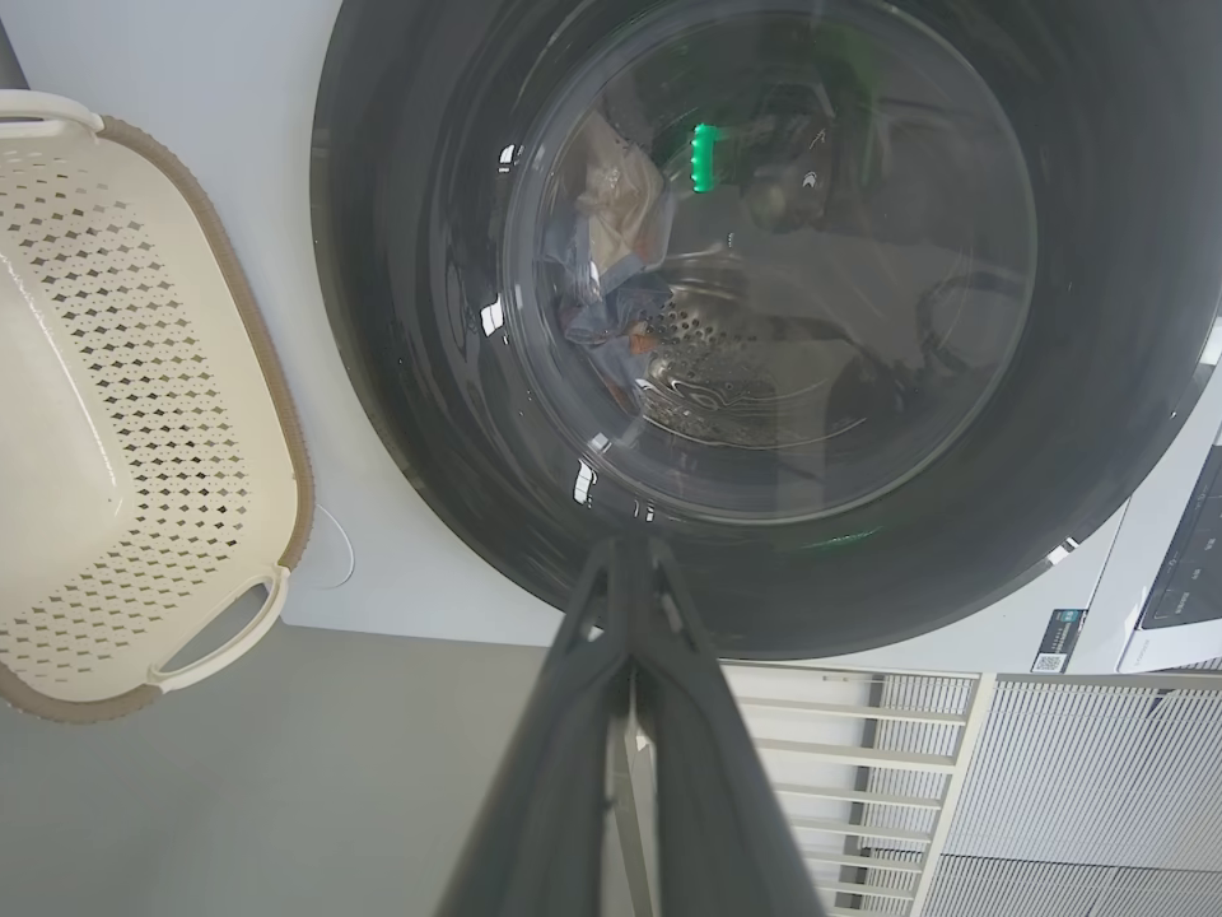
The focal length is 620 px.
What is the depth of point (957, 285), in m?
0.33
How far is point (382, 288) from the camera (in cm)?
33.6
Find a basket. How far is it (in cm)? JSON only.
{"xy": [73, 492], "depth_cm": 40.5}
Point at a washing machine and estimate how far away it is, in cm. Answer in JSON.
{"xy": [843, 291], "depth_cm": 36.0}
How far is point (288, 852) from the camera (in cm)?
57.6
